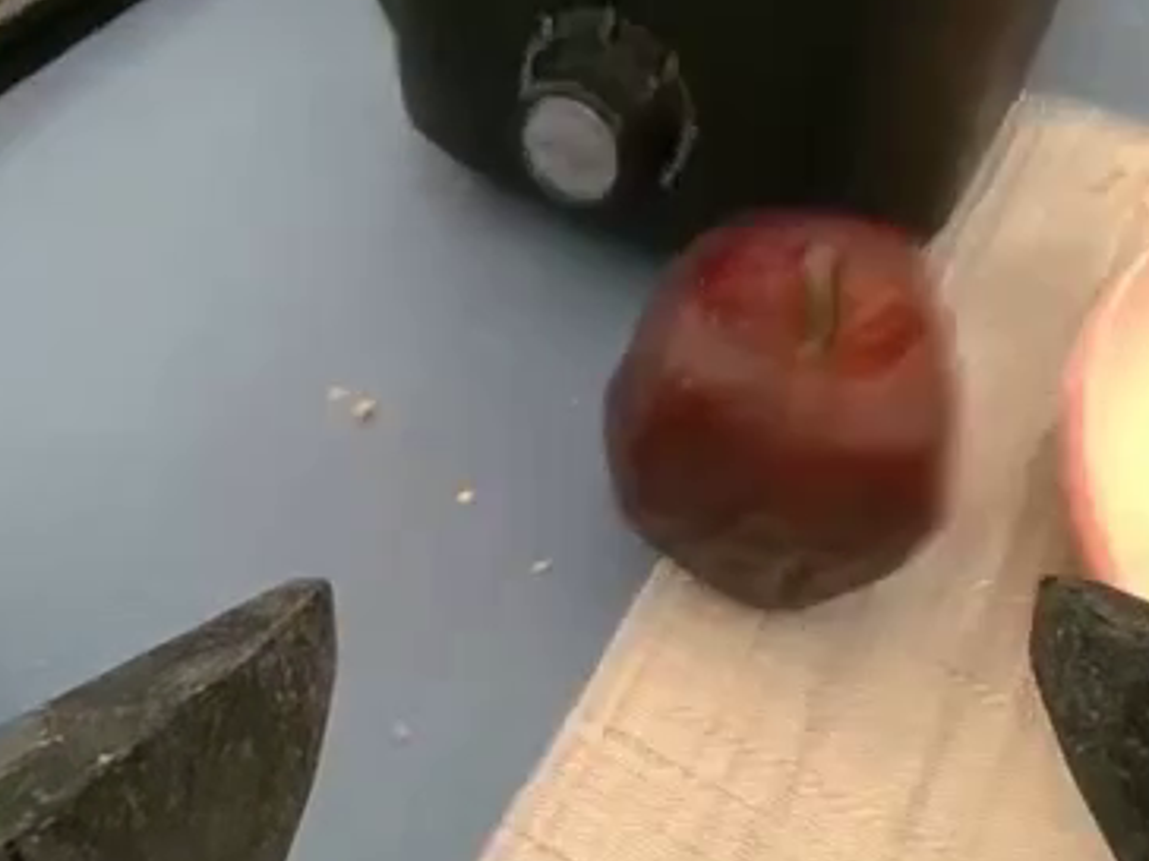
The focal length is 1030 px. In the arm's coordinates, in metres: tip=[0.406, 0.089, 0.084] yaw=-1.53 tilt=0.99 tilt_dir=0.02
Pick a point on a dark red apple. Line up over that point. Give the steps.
Dark red apple: at (781, 383)
Spot straight below the gripper: (659, 840)
Offset right in the image ≈ 0.015 m
Offset up in the image ≈ 0.047 m
Image right, in the arm's axes = (cos(yaw), sin(yaw)) = (cos(-1.53), sin(-1.53)) = (0.041, -0.999)
Image up, in the arm's axes = (-sin(yaw), cos(yaw)) = (0.999, 0.041)
Move = offset right × image right + offset up × image up = 0.015 × (0.041, -0.999) + 0.047 × (0.999, 0.041) = (0.048, -0.013) m
Goal = tip + move = (0.406, 0.089) + (0.048, -0.013) = (0.454, 0.076) m
Distance to move = √(0.048² + (-0.013)²) = 0.050 m
Lined up already (within 0.02 m)? 0.050 ≥ 0.02, so no
